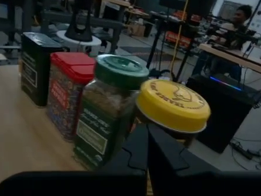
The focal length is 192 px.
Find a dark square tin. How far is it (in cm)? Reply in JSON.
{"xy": [35, 65], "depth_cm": 22.9}
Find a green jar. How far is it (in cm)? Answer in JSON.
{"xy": [109, 110], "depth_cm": 15.1}
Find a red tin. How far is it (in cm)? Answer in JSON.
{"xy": [69, 92], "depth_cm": 19.2}
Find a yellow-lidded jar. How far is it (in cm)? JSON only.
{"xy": [170, 110], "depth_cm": 11.4}
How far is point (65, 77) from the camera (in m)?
0.192
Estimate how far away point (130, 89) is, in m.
0.147
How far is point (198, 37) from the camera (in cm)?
242.2
